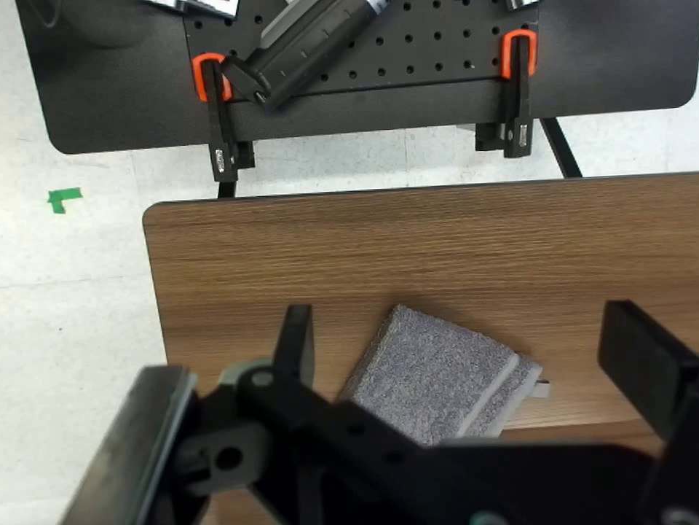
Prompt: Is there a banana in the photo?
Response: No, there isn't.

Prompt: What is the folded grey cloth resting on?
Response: The folded grey cloth is on the brown wood-grain surface.

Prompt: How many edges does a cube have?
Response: 12 edges

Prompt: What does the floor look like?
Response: Pale, speckled floor tiles

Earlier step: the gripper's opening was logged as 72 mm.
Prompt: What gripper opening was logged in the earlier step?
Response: 72 mm

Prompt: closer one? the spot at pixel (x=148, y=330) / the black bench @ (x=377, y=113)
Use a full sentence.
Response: In the comparison between the spot at pixel (x=148, y=330) and the black bench @ (x=377, y=113), the closer to the camera is the black bench @ (x=377, y=113).

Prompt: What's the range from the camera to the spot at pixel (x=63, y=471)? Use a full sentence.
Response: The camera sees the spot at pixel (x=63, y=471) at a depth of 141.4 centimetres.

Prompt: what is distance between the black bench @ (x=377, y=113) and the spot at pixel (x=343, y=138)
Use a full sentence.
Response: A string stretched from the black bench @ (x=377, y=113) to the spot at pixel (x=343, y=138) would measure 68.3 centimetres.

